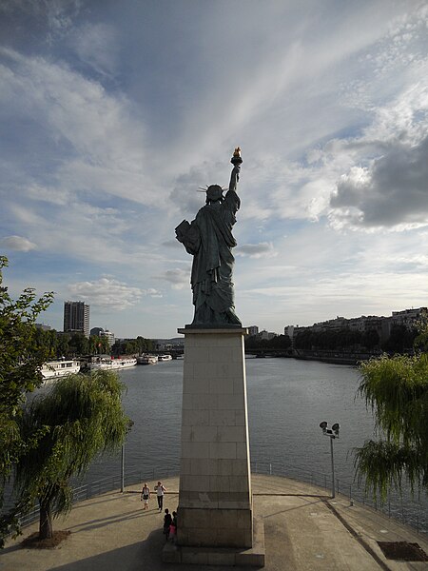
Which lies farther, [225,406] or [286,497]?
[286,497]

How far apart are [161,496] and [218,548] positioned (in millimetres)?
3675

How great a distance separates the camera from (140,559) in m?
11.4

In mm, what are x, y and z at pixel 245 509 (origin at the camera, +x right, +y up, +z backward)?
(812, -5707, -11523)

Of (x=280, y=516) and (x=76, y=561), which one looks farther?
(x=280, y=516)

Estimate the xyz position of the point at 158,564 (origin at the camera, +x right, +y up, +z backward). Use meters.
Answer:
(-1.36, -6.83, -11.07)

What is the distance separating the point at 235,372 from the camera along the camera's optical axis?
40.6 ft

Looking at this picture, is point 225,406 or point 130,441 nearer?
point 225,406

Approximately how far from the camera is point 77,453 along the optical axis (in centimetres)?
1291

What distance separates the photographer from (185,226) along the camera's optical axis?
1401cm

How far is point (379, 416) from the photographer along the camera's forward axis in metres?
12.7

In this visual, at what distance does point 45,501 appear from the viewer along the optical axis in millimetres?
12719

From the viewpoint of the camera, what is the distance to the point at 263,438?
102ft

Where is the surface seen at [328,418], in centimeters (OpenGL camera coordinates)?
(957, -1108, -3775)

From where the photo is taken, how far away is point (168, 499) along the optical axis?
15.8 metres

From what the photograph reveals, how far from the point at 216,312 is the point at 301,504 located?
24.7ft

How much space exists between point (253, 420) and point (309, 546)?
25838 millimetres

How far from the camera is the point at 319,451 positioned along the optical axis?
27875mm

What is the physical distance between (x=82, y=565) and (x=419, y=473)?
8.88 m

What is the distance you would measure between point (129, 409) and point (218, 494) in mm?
33467

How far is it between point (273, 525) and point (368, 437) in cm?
2011

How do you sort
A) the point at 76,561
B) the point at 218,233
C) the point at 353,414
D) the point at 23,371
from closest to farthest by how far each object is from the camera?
the point at 23,371
the point at 76,561
the point at 218,233
the point at 353,414

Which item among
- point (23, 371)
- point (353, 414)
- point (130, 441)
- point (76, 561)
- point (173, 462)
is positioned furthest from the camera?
point (353, 414)
